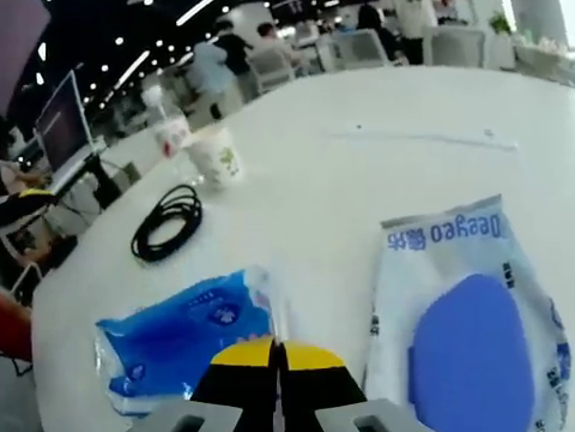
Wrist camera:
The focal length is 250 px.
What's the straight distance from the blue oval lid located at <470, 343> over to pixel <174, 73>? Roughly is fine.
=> 5.35 m or so.
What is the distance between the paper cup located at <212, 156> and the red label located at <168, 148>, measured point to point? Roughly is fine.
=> Looks like 0.10 m.
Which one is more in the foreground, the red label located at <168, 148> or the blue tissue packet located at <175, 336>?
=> The blue tissue packet is nearer the lens.
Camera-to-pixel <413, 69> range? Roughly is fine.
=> 0.64 m or so.
